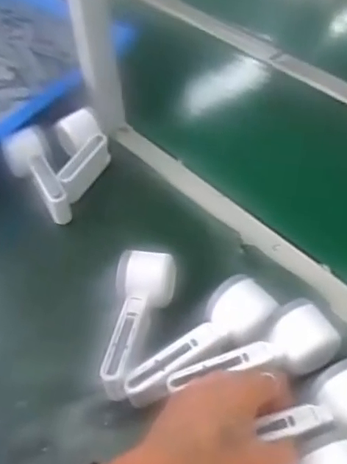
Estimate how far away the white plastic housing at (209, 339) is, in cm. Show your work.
Edges: (136, 407), (261, 286)
Physical size ≈ 16.6 cm
Size in the image = √((261 − 136)² + (407 − 286)²) = 174 px
Focal length ≈ 550 px
Distance = focal length × physical size ÷ size in the image = 550 × 16.6 ÷ 174 = 52.5 cm
